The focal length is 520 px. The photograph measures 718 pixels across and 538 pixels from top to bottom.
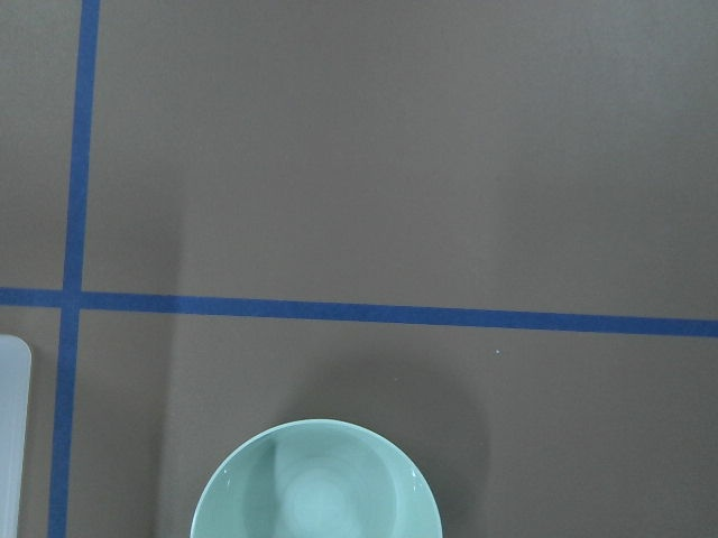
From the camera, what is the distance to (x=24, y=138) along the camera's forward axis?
26.5 centimetres

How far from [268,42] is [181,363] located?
6.68 inches

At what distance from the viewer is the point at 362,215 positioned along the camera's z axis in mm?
263

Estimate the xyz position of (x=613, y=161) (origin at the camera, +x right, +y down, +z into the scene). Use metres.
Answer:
(0.128, -0.056, 0.263)

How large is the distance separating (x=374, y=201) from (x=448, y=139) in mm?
49

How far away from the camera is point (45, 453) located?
26.3 centimetres

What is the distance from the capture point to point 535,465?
264mm

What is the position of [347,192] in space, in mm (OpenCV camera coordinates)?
(-6, -40, 263)

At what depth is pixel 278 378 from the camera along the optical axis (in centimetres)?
26.4

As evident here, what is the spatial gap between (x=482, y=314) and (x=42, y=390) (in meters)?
0.227

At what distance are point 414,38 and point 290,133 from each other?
80mm

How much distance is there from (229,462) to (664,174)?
10.14 inches

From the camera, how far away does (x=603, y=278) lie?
26.4 cm

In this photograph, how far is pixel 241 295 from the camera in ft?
0.866

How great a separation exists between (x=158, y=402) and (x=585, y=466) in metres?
0.218

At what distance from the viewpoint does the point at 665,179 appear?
0.861 feet

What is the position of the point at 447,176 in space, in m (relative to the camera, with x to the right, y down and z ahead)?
(0.044, -0.048, 0.263)

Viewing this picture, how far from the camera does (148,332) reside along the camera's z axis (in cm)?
26.5
